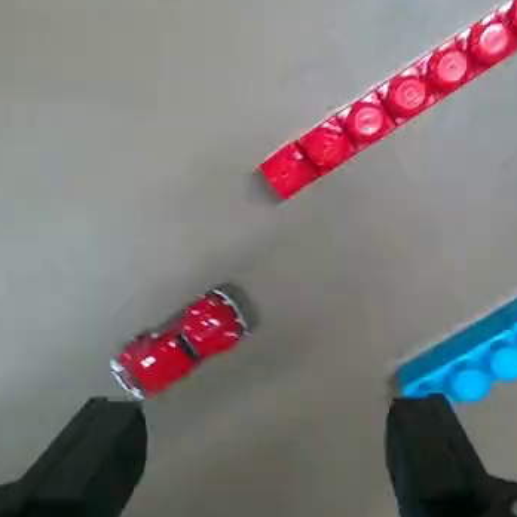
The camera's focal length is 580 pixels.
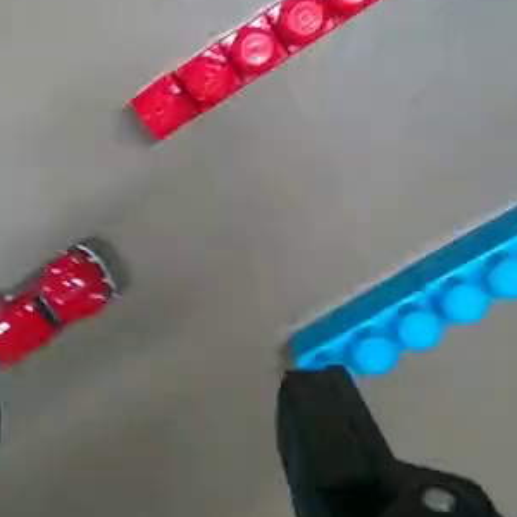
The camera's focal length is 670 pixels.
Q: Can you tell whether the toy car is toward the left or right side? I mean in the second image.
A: Left.
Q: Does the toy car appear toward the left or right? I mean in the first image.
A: Left.
